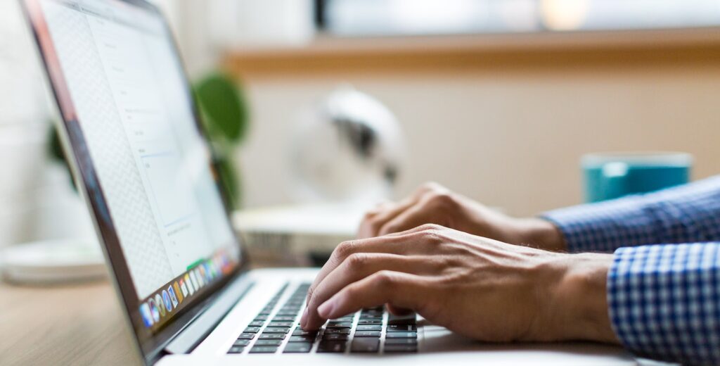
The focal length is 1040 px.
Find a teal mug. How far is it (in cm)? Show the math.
Pixel: (633, 174)
Opposite edges: (583, 179), (692, 165)
Apparent span = √((692 - 583)² + (179 - 165)²) = 110 px
True span ≈ 9.3 cm
Depth = focal length × true span / apparent span = 1040 × 9.3 / 110 = 87.9 cm
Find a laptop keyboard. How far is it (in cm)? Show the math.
Pixel: (330, 335)
Opposite edges: (245, 329), (416, 333)
Apparent span = √((416 - 245)² + (333 - 329)²) = 171 px
True span ≈ 9.7 cm
Depth = focal length × true span / apparent span = 1040 × 9.7 / 171 = 59.0 cm
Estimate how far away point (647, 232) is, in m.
0.794
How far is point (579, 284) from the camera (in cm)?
57.9
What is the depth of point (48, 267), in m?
0.808
